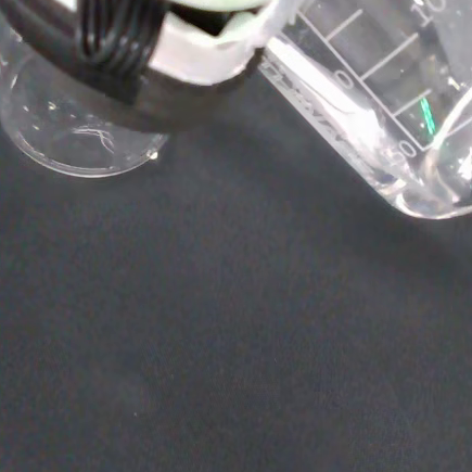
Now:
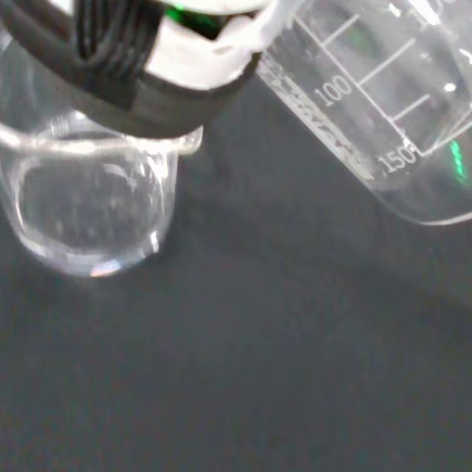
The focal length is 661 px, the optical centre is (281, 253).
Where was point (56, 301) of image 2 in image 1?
[42, 199]
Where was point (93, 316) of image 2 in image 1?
[82, 219]
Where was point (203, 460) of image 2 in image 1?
[189, 382]
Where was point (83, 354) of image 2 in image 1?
[67, 258]
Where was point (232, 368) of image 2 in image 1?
[227, 290]
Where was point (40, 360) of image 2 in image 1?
[20, 260]
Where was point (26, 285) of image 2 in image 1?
[10, 179]
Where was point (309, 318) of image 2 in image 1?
[312, 247]
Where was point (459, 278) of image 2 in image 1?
[471, 223]
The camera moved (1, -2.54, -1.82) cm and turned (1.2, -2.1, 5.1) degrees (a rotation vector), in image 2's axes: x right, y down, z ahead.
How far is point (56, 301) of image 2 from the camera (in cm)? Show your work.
In image 1: (42, 199)
Lens distortion: small
Corrected for the turn = (42, 199) rotated by (-1.2, 2.1, -5.1) degrees = (66, 234)
Parallax in y = 234 - 301 = -67 px
Pixels from centre = 234 - 253 = -19 px
Depth = (focal length * move down - pixels from centre * move ahead) / parallax = (661 * (-2.54) - (-19) * (-1.82)) / (-67) = (-1678.94 - 34.58) / (-67) = -1713.52 / (-67) = 25.6 cm
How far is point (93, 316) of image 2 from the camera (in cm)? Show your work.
In image 1: (82, 219)
Lens distortion: small
Corrected for the turn = (82, 219) rotated by (-1.2, 2.1, -5.1) degrees = (107, 250)
Parallax in y = 250 - 316 = -66 px
Pixels from centre = 250 - 253 = -3 px
Depth = (focal length * move down - pixels from centre * move ahead) / parallax = (661 * (-2.54) - (-3) * (-1.82)) / (-66) = (-1678.94 - 5.46) / (-66) = -1684.4 / (-66) = 25.5 cm
